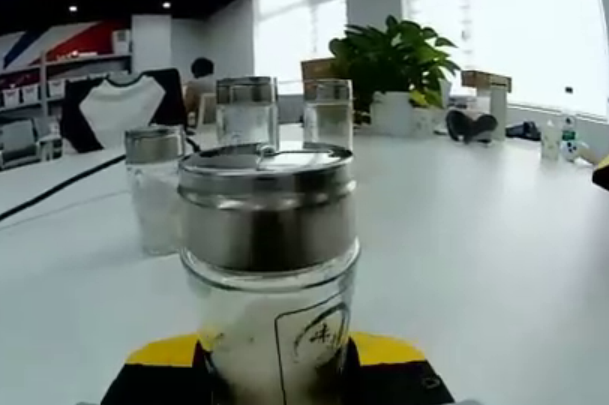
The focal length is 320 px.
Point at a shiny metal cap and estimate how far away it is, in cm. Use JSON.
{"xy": [266, 210], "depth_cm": 6.7}
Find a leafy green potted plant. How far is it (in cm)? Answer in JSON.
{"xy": [396, 65], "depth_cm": 77.4}
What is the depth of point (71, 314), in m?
0.138
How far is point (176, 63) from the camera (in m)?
4.599
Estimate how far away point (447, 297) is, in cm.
14.9
